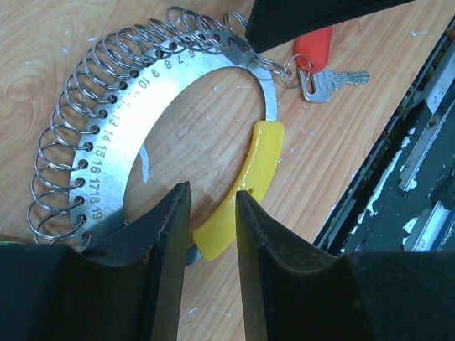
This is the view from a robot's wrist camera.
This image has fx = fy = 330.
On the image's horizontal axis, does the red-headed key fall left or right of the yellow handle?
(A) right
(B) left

(A)

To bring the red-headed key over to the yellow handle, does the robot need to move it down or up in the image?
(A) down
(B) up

(A)

